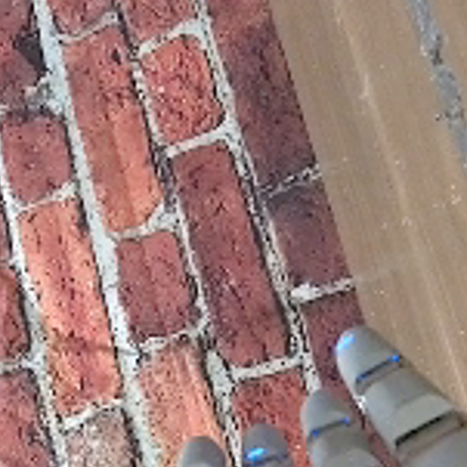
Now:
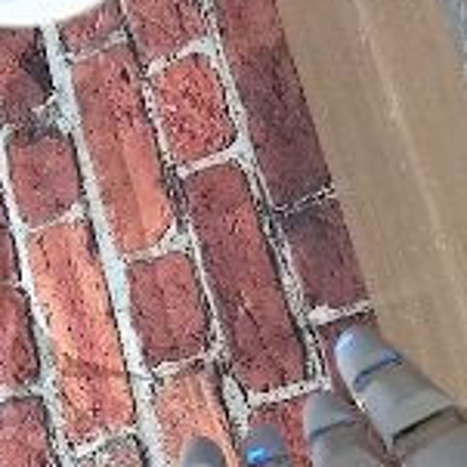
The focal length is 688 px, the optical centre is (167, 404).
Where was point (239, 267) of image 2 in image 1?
[225, 246]
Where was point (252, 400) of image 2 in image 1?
[235, 375]
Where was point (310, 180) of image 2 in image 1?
[295, 161]
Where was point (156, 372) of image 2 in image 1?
[143, 347]
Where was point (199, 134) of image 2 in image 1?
[187, 115]
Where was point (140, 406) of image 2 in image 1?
[127, 380]
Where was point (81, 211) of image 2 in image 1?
[72, 190]
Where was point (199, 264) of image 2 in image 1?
[186, 242]
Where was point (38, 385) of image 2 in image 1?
[29, 359]
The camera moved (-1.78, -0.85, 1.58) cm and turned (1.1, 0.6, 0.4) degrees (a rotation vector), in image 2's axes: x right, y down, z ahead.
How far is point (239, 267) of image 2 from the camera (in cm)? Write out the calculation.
In image 1: (225, 246)
Lens distortion: small, but non-square pixels can throw off triangulation
Depth by eye ≈ 55.6 cm
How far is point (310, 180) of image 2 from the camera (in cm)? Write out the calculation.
In image 1: (295, 161)
Lens distortion: small, but non-square pixels can throw off triangulation
Depth by eye ≈ 56.2 cm
